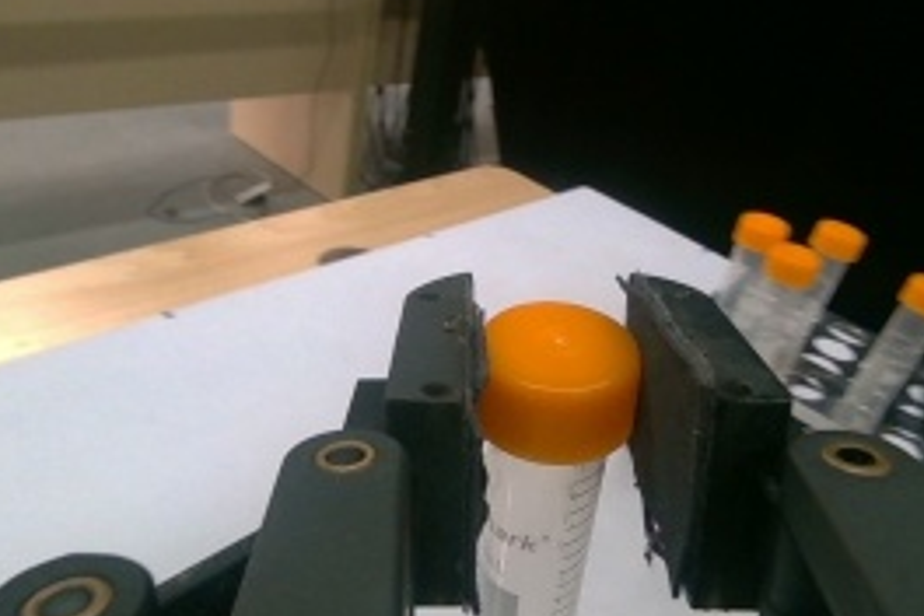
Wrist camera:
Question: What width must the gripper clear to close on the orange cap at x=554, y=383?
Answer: 1.7 cm.

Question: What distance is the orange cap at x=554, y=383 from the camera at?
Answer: 8.2 cm.

